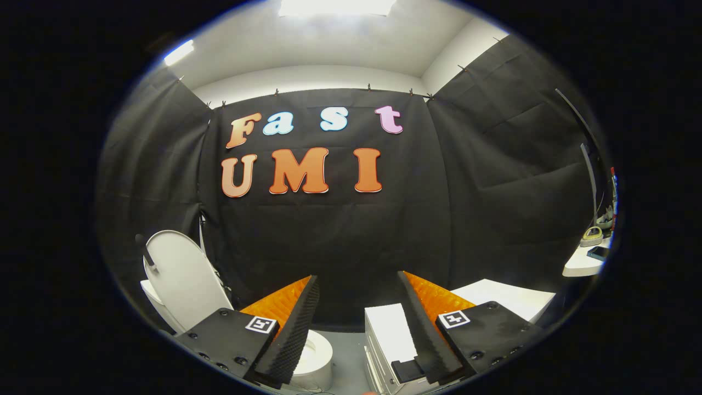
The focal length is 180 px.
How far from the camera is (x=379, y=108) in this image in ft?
3.832

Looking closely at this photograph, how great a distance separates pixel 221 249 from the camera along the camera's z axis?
3.710 ft

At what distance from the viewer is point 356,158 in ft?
3.666

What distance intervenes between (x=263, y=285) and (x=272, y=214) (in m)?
0.634

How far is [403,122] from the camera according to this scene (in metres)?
1.169

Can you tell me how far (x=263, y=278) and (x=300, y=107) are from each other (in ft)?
4.921

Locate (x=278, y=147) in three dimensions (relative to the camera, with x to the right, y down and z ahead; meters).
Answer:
(-0.537, -0.451, 1.107)

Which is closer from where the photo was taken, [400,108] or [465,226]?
[465,226]

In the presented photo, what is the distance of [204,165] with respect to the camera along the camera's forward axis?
1.070 metres

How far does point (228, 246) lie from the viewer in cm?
112.0

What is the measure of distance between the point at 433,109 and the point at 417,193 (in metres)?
0.832

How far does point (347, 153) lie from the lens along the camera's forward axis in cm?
111.8

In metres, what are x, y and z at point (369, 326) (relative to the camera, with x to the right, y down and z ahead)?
(0.039, 0.403, 0.406)

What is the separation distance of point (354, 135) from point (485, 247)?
3.898 ft

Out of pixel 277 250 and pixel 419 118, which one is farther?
pixel 419 118

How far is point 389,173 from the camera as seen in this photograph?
44.04 inches
